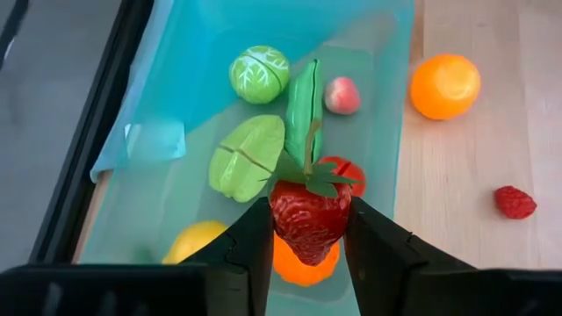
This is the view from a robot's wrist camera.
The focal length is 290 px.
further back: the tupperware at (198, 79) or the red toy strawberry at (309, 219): the tupperware
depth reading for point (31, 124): 119.8 cm
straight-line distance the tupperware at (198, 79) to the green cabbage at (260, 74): 7.8 cm
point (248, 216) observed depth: 8.6 cm
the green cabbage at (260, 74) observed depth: 23.2 cm
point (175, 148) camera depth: 25.9 cm
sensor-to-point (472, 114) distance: 26.3 cm
